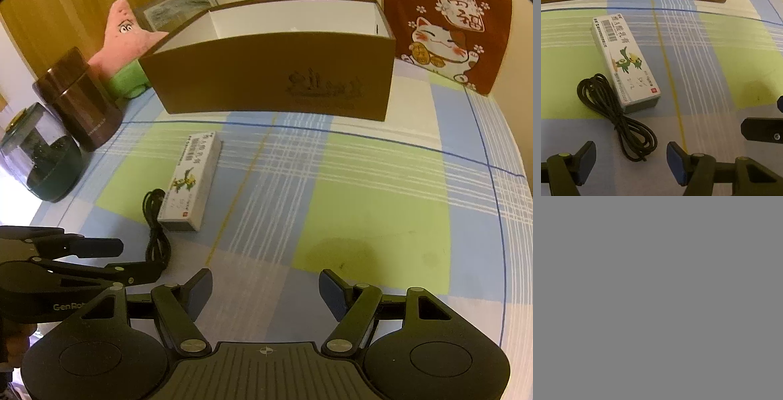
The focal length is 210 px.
Of pixel (x=736, y=40) and the long white printed carton near (x=626, y=63), which has the smaller depth?
=> The long white printed carton near (x=626, y=63)
Out of pixel (x=658, y=42) and pixel (x=713, y=22), which one is the farther away?
=> Pixel (x=713, y=22)
What's the camera depth reading for pixel (x=604, y=53)?
=> 20.9 cm
Where along the depth axis is pixel (x=720, y=175), counting from the camera?
=> 9.3 cm
Give me the direct distance from the long white printed carton near (x=626, y=63) to pixel (x=574, y=51).
=> 7.7 cm
